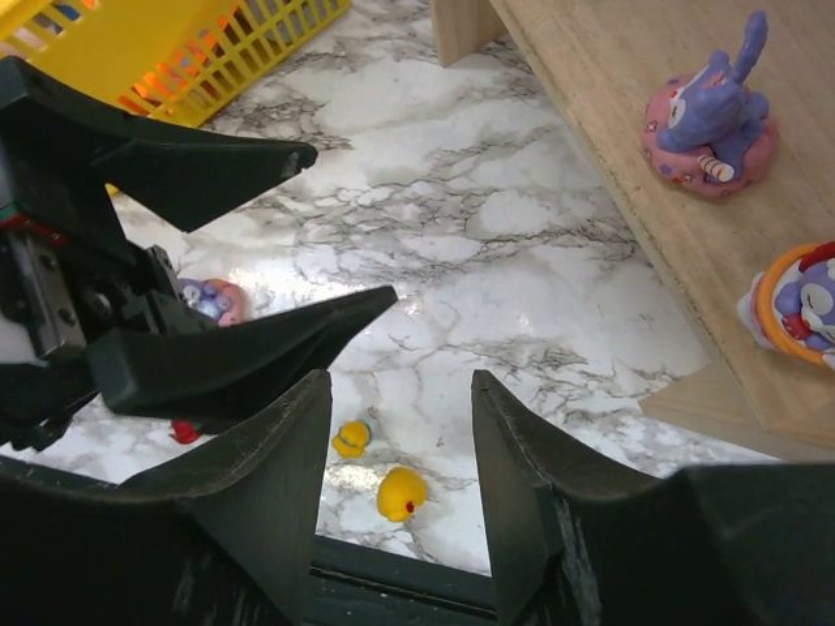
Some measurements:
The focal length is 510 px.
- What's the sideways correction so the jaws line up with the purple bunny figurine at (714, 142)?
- right 14.3 cm
